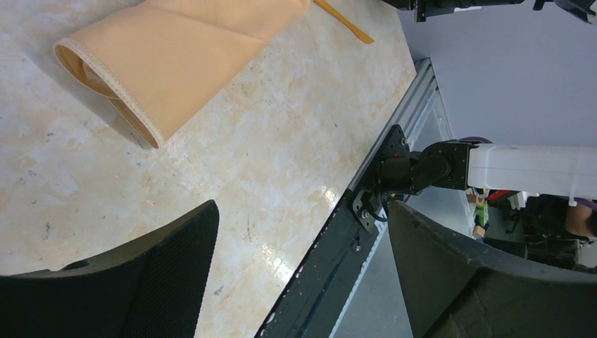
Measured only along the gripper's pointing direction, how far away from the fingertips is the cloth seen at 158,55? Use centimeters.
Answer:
Approximately 13.5 cm.
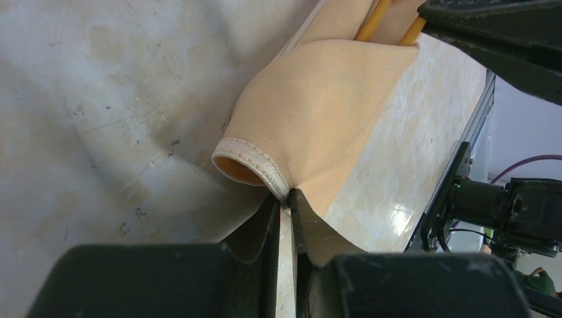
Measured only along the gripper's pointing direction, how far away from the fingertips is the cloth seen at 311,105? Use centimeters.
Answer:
Approximately 2.0 cm.
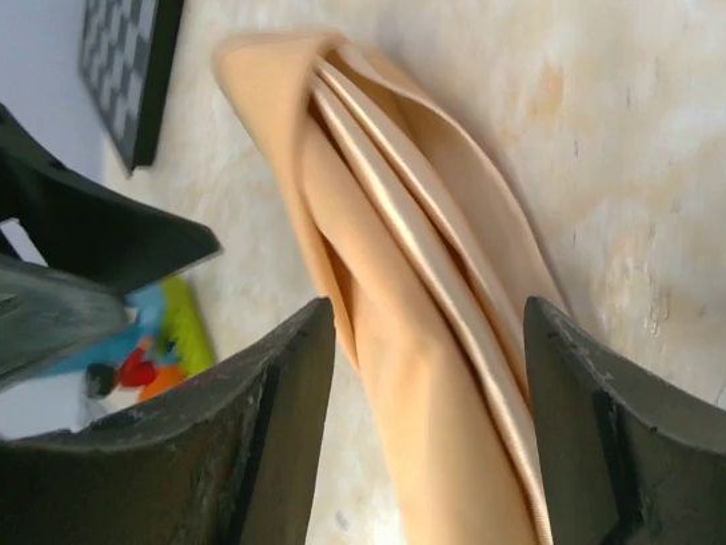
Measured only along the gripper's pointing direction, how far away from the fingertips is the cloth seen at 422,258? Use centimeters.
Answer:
Approximately 3.0 cm.
